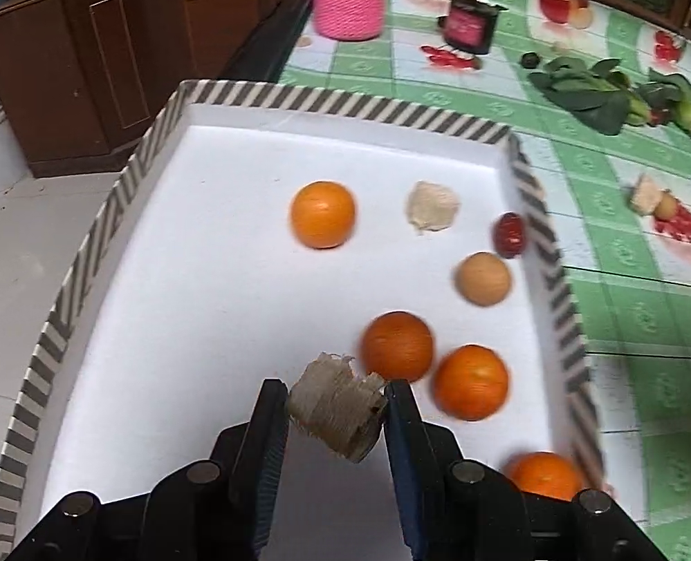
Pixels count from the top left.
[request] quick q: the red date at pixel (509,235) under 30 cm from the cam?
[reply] Yes.
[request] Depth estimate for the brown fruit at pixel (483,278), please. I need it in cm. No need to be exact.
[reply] Roughly 20 cm.
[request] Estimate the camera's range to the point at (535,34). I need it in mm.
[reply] Roughly 475 mm.
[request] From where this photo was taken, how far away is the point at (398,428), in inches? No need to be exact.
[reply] Roughly 4 in.
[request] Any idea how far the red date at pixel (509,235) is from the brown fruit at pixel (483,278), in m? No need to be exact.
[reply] Roughly 0.04 m.
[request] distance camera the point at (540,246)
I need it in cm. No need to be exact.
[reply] Roughly 21 cm.
